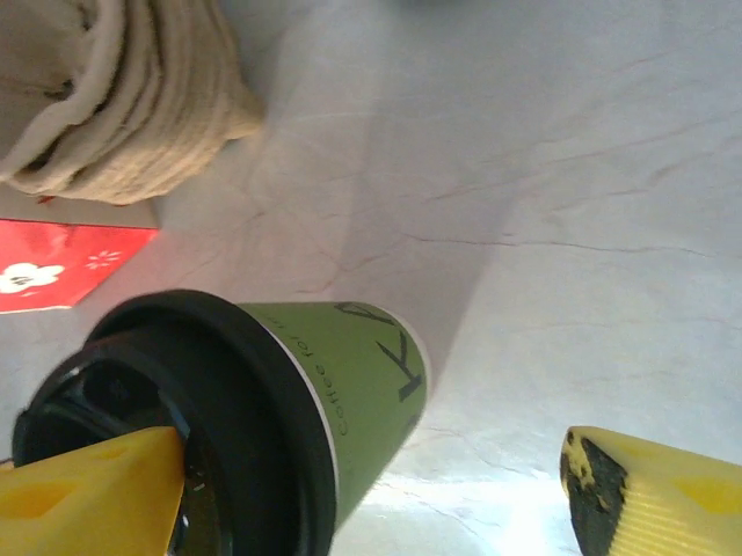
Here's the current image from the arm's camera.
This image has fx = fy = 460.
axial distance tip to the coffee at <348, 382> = 26 mm.
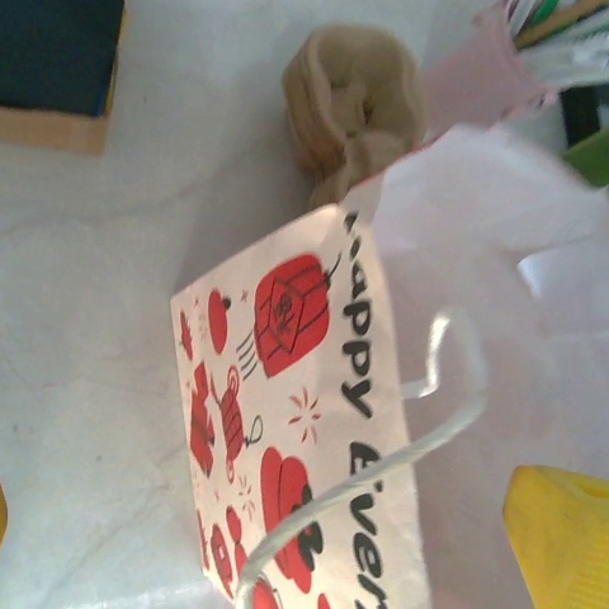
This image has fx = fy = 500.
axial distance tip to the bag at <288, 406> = 99 mm.
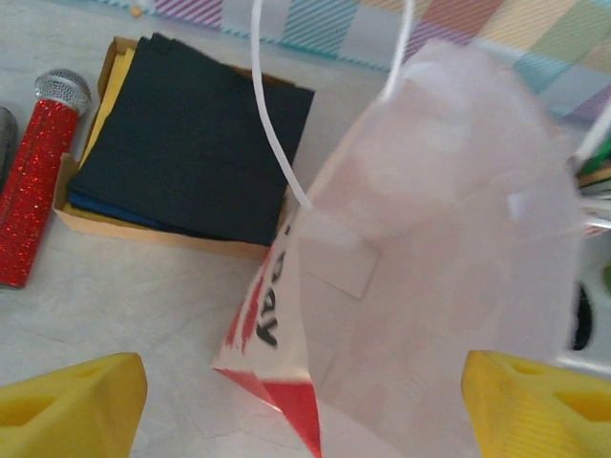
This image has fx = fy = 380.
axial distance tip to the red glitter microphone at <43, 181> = 268 mm.
